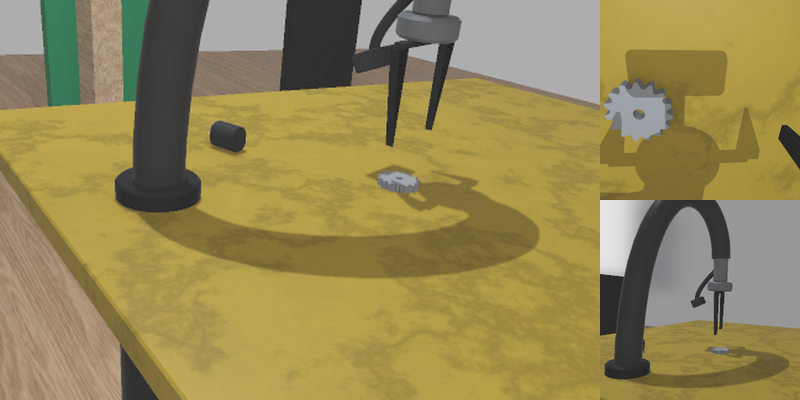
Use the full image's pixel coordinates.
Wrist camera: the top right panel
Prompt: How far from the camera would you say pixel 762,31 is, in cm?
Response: 12.5 cm.

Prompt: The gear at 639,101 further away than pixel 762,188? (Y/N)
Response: N.

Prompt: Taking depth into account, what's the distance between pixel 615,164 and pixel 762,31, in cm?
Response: 17.3 cm.

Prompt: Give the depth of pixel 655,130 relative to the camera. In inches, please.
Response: 5.6 in.

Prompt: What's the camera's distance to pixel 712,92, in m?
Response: 0.143 m.

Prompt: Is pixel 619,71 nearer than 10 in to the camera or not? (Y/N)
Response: Y.

